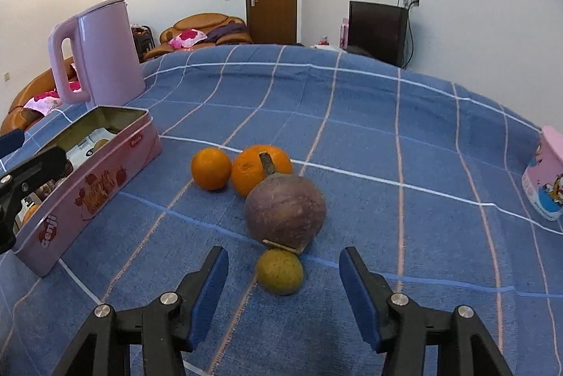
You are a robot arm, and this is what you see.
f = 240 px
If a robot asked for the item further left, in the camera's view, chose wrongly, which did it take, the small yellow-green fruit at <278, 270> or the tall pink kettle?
the small yellow-green fruit

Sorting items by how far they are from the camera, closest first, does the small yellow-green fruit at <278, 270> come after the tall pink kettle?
no

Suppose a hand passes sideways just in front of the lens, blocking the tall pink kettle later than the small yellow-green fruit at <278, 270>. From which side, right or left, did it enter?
right

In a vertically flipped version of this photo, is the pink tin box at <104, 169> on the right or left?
left

